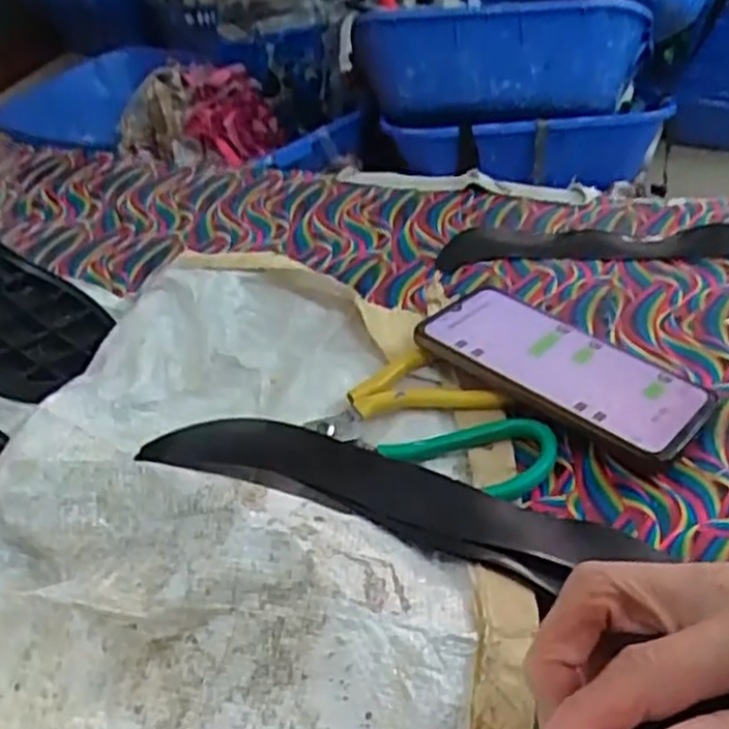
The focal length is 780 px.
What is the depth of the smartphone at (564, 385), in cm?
43.5
